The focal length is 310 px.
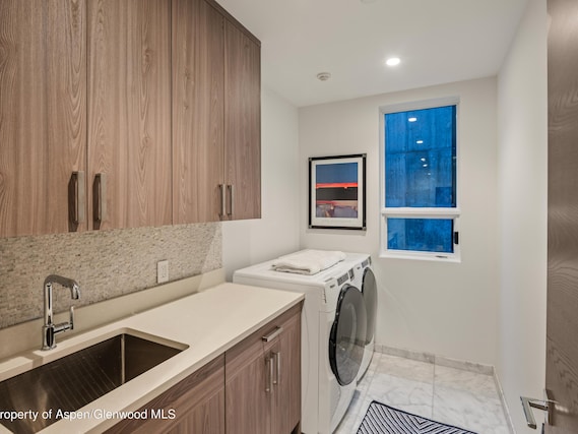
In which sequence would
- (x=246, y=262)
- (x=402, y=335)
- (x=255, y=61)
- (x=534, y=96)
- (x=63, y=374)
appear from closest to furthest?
(x=63, y=374) < (x=534, y=96) < (x=255, y=61) < (x=246, y=262) < (x=402, y=335)

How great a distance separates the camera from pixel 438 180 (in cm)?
290

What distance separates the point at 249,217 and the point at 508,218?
1.68m

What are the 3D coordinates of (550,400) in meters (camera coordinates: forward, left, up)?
(0.74, -0.59, -0.42)

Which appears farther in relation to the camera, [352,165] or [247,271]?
[352,165]

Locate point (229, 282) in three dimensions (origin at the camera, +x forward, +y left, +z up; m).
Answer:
(2.26, 0.44, -0.47)

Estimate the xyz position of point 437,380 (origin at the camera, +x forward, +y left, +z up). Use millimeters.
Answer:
(2599, -1198, -1326)

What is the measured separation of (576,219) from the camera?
1.95 ft

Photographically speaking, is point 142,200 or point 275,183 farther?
point 275,183

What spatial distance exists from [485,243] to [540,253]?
50.9 inches

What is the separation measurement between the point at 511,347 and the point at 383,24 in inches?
81.6

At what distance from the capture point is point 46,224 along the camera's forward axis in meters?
0.88

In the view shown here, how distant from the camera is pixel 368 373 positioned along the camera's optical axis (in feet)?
8.87

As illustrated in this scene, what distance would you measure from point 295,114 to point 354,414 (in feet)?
8.79

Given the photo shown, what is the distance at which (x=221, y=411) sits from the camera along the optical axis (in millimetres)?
1230

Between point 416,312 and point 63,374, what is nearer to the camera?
point 63,374

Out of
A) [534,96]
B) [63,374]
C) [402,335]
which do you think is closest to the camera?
[63,374]

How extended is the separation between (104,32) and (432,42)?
6.10ft

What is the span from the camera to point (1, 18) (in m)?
0.78

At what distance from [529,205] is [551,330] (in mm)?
1111

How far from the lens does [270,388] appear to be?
158 cm

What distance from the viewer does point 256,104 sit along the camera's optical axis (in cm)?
194

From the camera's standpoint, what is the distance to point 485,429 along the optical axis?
206 centimetres
